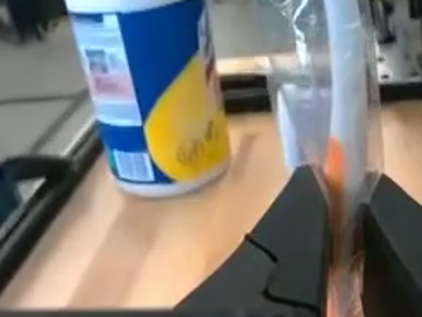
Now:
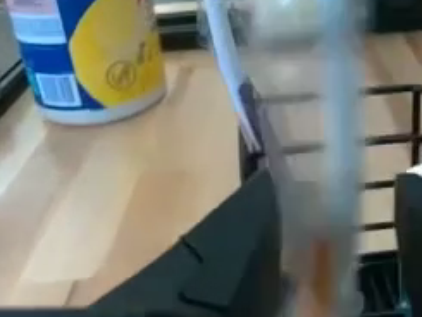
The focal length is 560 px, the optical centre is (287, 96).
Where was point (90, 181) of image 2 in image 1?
[165, 258]
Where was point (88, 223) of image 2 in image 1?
[165, 303]
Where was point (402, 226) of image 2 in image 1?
on the gripper
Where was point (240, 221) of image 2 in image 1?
on the gripper
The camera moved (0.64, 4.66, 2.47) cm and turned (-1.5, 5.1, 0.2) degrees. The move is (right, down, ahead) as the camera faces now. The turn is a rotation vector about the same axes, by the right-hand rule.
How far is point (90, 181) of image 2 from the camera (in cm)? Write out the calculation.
Same point in image 1: (165, 258)
Lens distortion: small
With the camera's turn undone = (165, 258) rotated by (1.5, -5.1, -0.2) degrees = (113, 246)
Shift in y = 246 − 181 = 65 px
Pixels from centre = 246 − 96 = 150 px
Depth = (focal length × move down − pixels from centre × move ahead) / shift = (560 × 4.66 − 150 × 2.47) / 65 = (2609.6 − 370.5) / 65 = 2239.1 / 65 = 34.4 cm
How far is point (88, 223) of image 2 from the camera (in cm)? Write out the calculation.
Same point in image 1: (165, 303)
Lens distortion: small
With the camera's turn undone = (165, 303) rotated by (1.5, -5.1, -0.2) degrees = (114, 292)
Shift in y = 292 − 223 = 69 px
Pixels from centre = 292 − 96 = 196 px
Depth = (focal length × move down − pixels from centre × move ahead) / shift = (560 × 4.66 − 196 × 2.47) / 69 = (2609.6 − 484.12) / 69 = 2125.48 / 69 = 30.8 cm
